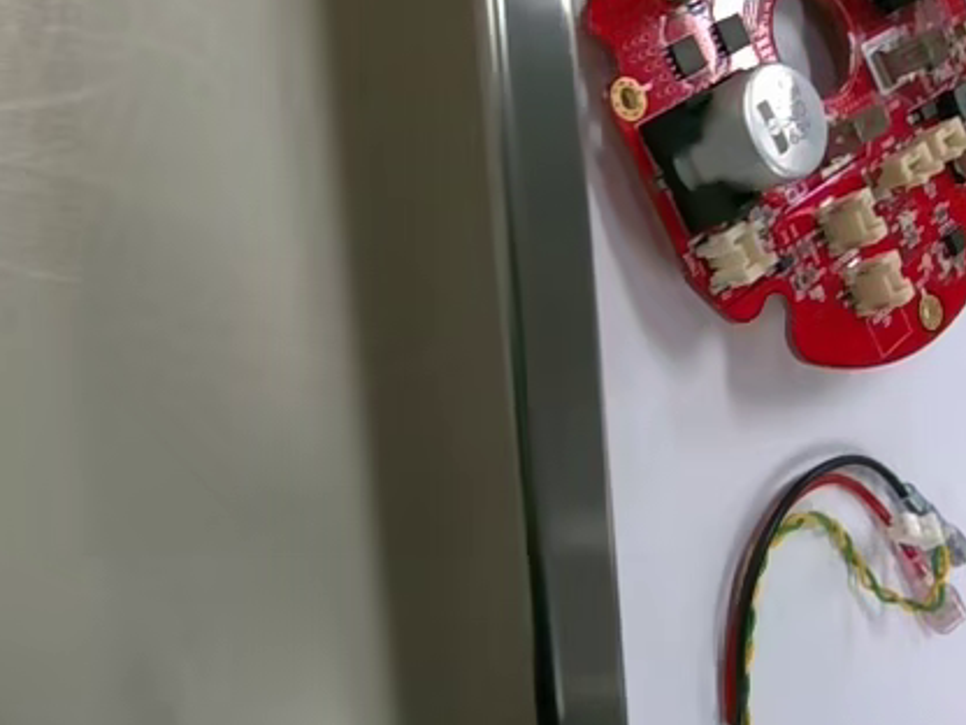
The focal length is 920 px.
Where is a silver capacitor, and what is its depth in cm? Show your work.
Pixel: (769, 124)
Edges: (680, 156), (823, 108)
Size in the image = √((823 - 680)² + (156 - 108)²) = 151 px
Physical size ≈ 2.1 cm
Depth = focal length · physical size / size in the image = 920 · 2.1 / 151 = 12.8 cm
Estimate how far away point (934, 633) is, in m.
0.19
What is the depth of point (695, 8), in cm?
13.9
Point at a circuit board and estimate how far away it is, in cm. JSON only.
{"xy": [943, 238], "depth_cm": 16.6}
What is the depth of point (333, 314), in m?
0.11
